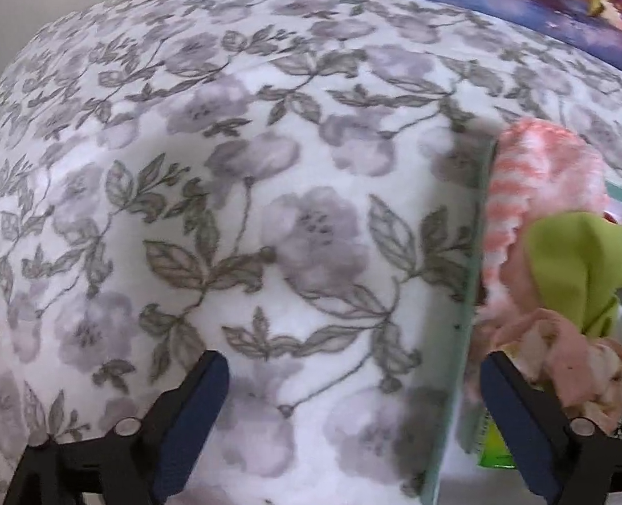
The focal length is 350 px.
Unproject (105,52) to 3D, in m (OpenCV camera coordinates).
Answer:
(-0.274, -0.255, 0.340)

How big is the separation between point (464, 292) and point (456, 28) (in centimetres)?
29.5

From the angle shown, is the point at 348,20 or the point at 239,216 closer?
the point at 239,216

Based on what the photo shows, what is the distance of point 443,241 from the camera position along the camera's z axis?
0.686 feet

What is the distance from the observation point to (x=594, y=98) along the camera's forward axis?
9.91 inches

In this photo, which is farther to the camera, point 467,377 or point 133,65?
point 133,65

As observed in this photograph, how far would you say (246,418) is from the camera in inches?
7.03

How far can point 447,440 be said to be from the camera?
14.3 centimetres

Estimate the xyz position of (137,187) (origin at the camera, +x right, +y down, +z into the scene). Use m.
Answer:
(-0.136, -0.050, 0.245)

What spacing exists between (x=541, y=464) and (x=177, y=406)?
0.093m

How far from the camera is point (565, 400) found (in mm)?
110

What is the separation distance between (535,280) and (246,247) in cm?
17.3

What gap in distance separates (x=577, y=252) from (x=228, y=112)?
10.58 inches

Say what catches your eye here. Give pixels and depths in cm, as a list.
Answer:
- pink scrunchie (570,358): 11.5 cm
- tray (459,371): 16.4 cm

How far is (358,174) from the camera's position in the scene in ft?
0.761

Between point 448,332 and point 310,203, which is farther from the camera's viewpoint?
point 310,203

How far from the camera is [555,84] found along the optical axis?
0.855 feet

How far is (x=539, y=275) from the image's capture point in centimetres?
16.3
